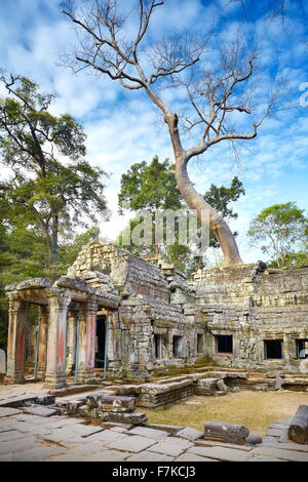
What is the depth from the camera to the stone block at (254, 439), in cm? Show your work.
Opposite edges: (246, 439), (262, 439)
True size across the view ≈ 22.6 cm
Size in pixels = 262 − 246 = 16 px
Focal length ≈ 340 px
Depth = focal length × true size ÷ size in pixels = 340 × 22.6 ÷ 16 = 480.3 cm
